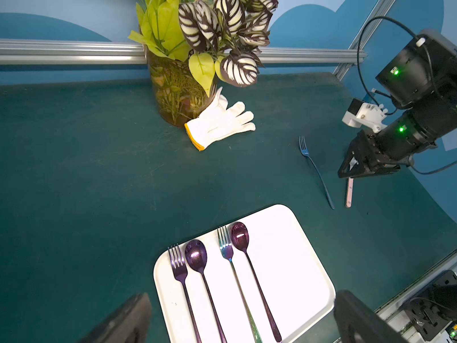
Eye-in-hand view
**Horizontal and vertical move so the jaws point at the vase seen at (182, 98) (millimeters)? Roughly is fine. Answer in JSON. Positive means right and down.**
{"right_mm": -130, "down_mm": -56}

**What is the projected distance from the fingertips to the purple fork seen at (174, 251) along the approach direction (millimeters)? Roughly is fine. Answer in JSON.**
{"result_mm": 195}

**my fingertips and the iridescent fork seen at (226, 247): how far apart (millimeters)? Roughly is fine. Answer in JSON.**
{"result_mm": 286}

**Is the closest approach of the TCP's axis to the glove seen at (218, 123) within 30 mm? Answer in JSON.**
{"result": false}

**Does the purple fork seen at (174, 251) lie left or right of the jaws? Answer in JSON.**
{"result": "left"}

**How far forward of the tool tip is the glove seen at (218, 123), along the tool axis (millimeters)? Roughly is fine. Answer in JSON.**
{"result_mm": 432}

